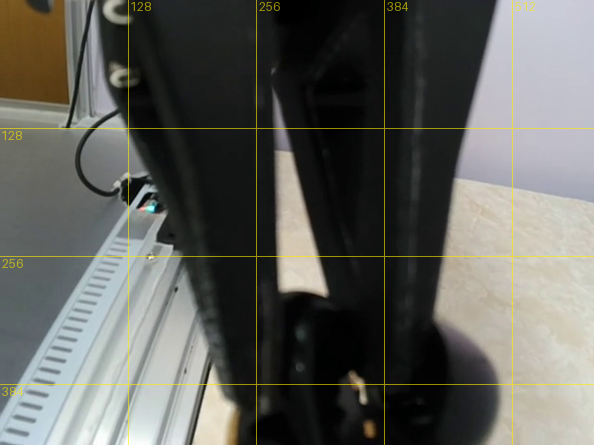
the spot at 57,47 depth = 101.9cm.
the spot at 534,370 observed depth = 38.1cm.
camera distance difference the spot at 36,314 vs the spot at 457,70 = 29.7cm.
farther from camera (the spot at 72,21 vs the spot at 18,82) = The spot at 18,82.
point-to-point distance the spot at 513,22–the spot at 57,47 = 97.6cm.
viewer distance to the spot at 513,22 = 61.3cm.
